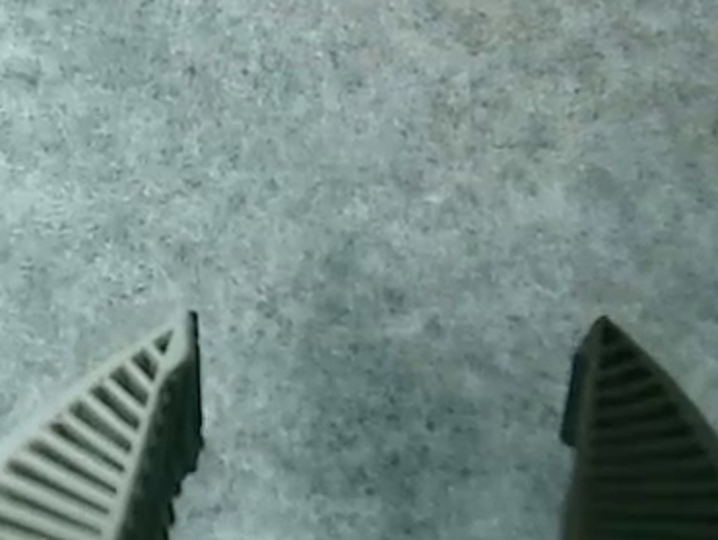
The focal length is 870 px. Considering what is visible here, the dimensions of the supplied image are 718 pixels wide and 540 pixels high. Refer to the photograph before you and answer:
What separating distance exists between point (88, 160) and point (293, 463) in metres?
0.08

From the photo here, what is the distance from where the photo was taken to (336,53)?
0.19 meters

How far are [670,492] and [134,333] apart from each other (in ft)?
0.37

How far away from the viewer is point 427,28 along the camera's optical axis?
192 millimetres

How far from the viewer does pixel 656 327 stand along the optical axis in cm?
18.2

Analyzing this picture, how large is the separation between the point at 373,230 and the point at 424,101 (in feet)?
0.10

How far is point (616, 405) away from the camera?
107 millimetres

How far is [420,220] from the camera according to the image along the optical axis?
18.4 cm

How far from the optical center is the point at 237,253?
7.12 inches

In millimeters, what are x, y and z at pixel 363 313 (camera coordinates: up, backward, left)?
(-9, -180, -1)

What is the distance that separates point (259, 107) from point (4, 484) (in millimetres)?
113

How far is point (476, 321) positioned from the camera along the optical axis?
0.593ft

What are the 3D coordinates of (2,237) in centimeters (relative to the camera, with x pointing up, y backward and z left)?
(0.7, -17.9, 7.4)

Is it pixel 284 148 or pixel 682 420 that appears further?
pixel 284 148

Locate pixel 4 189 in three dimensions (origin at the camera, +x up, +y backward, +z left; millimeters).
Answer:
(17, -181, 75)

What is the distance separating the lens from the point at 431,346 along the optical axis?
17.9 centimetres

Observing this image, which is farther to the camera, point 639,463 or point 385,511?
point 385,511

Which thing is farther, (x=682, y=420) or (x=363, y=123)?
(x=363, y=123)

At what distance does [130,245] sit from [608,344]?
102mm

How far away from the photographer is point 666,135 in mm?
190
